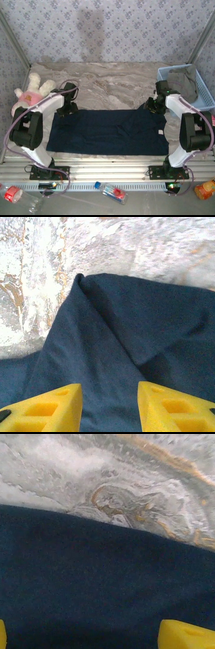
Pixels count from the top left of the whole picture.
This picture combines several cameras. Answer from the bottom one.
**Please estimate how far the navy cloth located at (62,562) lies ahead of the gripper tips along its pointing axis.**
about 35 mm

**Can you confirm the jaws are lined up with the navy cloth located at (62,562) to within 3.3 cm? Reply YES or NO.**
YES

